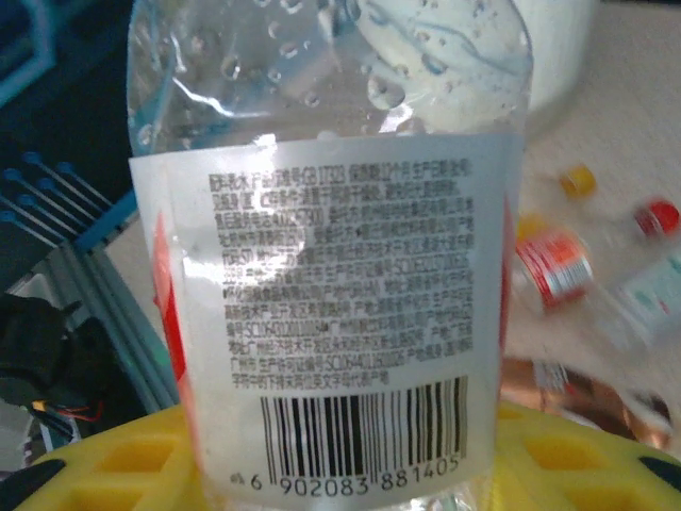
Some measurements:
Operator: Please estimate how far the spot at pixel (626, 196) lies from the spot at pixel (579, 60).
[a] 0.260 metres [b] 0.080 metres [c] 0.144 metres
Robot: [c] 0.144 metres
Operator: How far does the camera sit from the spot at pixel (579, 27)?
[a] 0.372 metres [b] 0.200 metres [c] 0.694 metres
Robot: [a] 0.372 metres
Operator: Looking at this photo, what's the depth of the spot at pixel (514, 409)?
[a] 0.081 metres [b] 0.154 metres
Robot: [a] 0.081 metres
